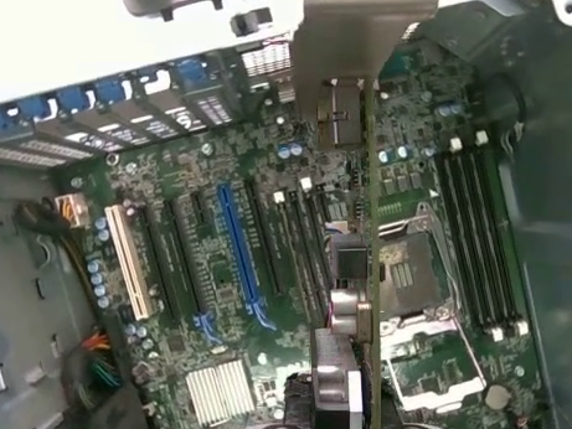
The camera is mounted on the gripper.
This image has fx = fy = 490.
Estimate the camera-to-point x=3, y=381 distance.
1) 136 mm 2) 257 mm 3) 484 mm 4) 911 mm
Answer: 2) 257 mm
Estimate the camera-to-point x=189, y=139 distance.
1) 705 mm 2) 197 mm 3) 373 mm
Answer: 3) 373 mm
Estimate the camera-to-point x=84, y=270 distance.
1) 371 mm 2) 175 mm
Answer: 1) 371 mm
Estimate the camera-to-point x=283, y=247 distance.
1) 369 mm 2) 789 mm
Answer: 1) 369 mm
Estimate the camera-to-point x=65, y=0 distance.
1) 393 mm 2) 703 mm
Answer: 1) 393 mm
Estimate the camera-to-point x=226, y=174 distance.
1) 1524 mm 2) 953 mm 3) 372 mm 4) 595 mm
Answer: 3) 372 mm
